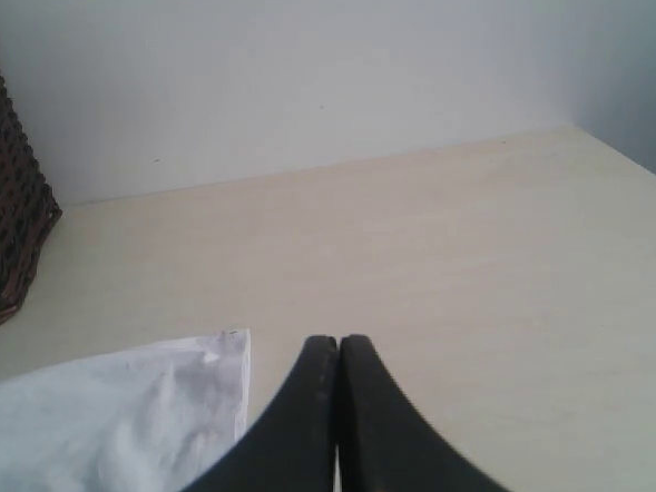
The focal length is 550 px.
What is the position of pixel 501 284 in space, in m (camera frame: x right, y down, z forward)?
(0.146, 0.032, 0.463)

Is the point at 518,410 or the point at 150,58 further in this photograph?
the point at 150,58

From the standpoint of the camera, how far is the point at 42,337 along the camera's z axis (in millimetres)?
470

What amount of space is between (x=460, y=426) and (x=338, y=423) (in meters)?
0.270

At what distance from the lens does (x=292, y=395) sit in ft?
0.297

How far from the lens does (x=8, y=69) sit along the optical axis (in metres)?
0.573

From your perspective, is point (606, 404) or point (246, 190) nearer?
point (606, 404)

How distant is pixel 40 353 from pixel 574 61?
644 millimetres

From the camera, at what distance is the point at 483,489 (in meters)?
0.066

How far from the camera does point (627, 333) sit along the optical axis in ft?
1.314

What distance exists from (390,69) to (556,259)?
29.1cm

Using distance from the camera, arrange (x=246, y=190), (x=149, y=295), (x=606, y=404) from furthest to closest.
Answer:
(x=246, y=190), (x=149, y=295), (x=606, y=404)

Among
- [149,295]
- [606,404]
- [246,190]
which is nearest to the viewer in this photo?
[606,404]

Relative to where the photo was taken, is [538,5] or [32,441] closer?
[32,441]

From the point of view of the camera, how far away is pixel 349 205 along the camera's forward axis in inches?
23.90

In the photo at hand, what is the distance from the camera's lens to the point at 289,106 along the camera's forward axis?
2.099ft

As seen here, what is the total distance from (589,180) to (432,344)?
31.0 centimetres

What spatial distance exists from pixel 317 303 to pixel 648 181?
15.03 inches

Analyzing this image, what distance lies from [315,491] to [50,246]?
61.3 cm

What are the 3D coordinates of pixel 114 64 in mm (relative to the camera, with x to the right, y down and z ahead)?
(-227, -194, 584)

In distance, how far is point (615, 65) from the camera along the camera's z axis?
666mm

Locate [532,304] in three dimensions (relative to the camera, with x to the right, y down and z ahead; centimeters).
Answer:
(16.2, 4.6, 43.7)

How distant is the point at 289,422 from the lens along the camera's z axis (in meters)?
0.083
